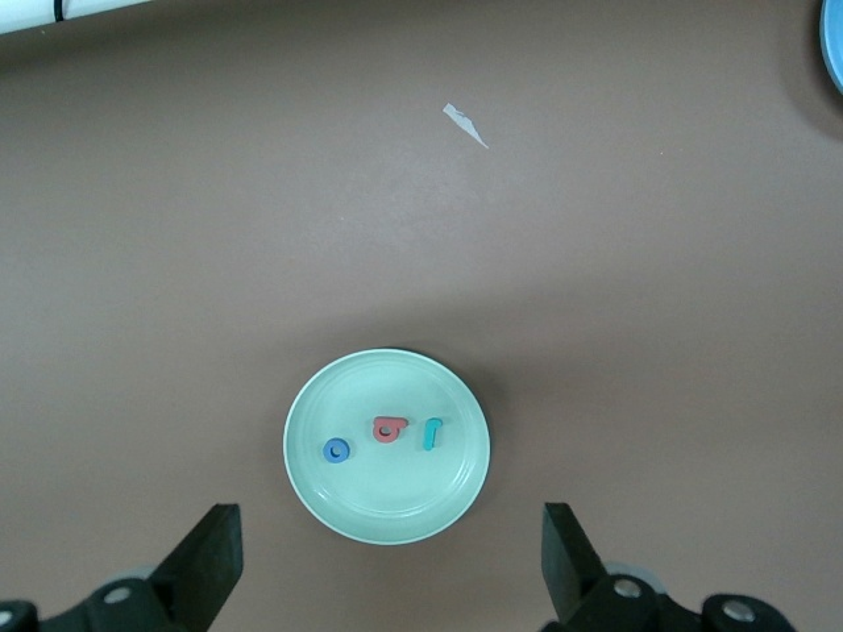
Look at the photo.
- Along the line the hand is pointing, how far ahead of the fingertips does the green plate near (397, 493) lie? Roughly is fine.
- Approximately 34 cm
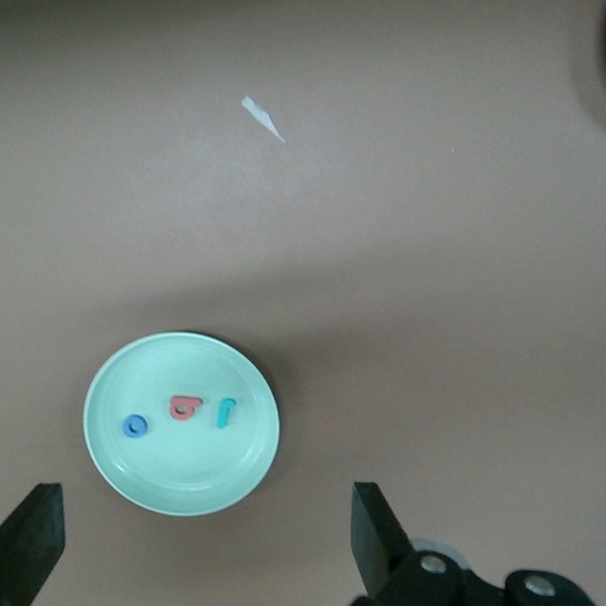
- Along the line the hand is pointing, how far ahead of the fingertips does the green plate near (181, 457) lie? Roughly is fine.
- Approximately 35 cm
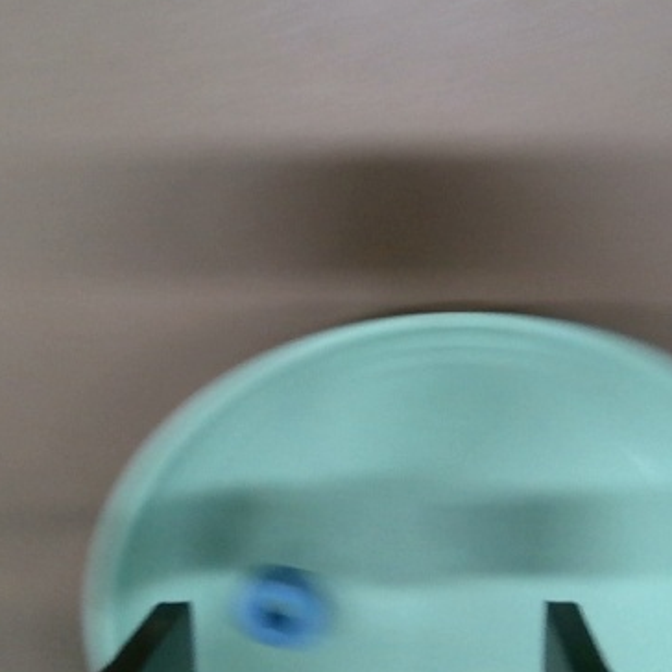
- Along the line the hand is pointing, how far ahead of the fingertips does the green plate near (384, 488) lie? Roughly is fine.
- Approximately 4 cm
